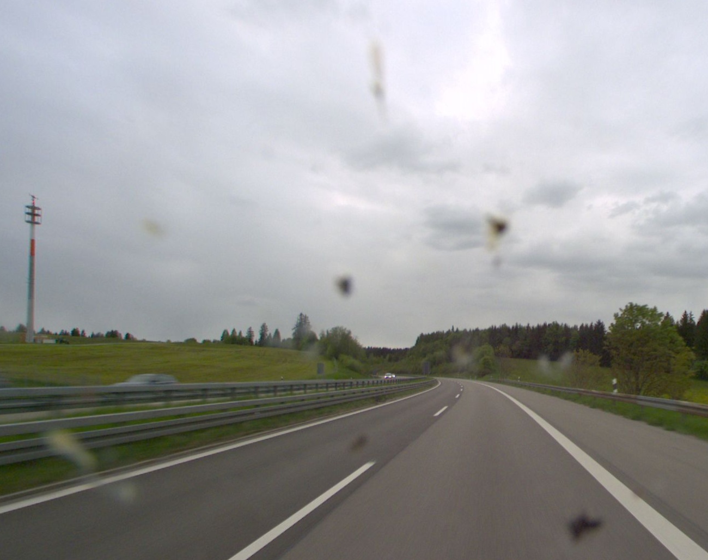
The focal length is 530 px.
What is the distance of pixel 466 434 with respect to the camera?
42.3ft

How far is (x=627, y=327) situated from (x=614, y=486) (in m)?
33.5

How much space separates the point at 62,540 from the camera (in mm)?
5627

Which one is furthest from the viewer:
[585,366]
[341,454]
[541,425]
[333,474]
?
[585,366]

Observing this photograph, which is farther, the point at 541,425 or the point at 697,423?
the point at 541,425

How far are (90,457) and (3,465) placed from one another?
126 centimetres

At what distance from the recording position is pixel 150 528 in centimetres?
573

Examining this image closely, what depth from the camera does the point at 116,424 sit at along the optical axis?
11.9 metres

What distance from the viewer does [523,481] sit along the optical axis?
22.0 feet

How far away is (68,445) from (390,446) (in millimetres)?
5550

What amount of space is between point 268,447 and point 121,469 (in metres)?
2.96

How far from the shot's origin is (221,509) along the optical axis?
6370 mm

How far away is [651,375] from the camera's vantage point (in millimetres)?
35684

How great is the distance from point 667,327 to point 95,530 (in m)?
39.6

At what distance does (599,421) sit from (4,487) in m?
13.8

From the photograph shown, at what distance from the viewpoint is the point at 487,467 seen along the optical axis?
7904mm

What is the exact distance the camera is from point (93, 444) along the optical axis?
10113 millimetres

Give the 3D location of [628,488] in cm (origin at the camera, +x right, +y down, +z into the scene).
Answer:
(346, 257, 583)

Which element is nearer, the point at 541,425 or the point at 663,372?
the point at 541,425

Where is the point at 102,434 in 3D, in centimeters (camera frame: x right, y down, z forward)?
(-429, 276, 1041)

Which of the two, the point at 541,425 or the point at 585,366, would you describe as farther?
the point at 585,366

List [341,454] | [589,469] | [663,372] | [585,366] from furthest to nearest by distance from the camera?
[585,366] → [663,372] → [341,454] → [589,469]

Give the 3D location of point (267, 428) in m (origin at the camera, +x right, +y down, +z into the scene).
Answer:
(-2.40, 4.26, 15.97)
